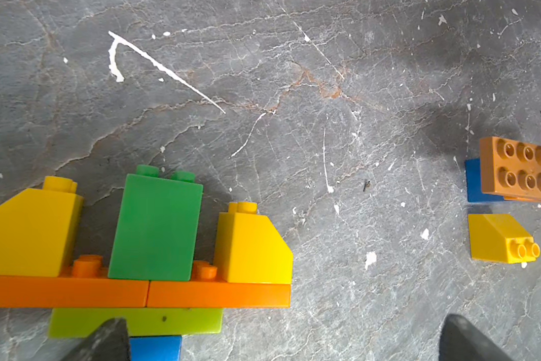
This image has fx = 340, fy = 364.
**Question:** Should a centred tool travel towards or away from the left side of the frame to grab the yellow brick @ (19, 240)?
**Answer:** towards

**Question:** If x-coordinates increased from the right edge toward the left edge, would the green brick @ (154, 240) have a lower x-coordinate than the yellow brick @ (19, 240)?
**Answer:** yes

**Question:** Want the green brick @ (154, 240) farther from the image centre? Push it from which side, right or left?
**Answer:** right

